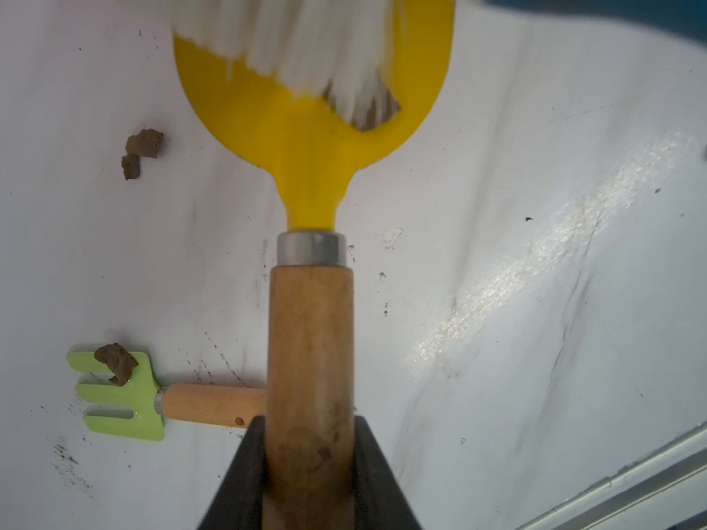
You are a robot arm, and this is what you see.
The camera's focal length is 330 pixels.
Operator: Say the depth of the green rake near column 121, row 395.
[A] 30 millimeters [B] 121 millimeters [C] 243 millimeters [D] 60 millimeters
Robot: [C]
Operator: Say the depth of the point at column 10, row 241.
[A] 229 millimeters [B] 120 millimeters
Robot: [A]
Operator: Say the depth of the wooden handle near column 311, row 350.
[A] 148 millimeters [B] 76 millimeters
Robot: [B]
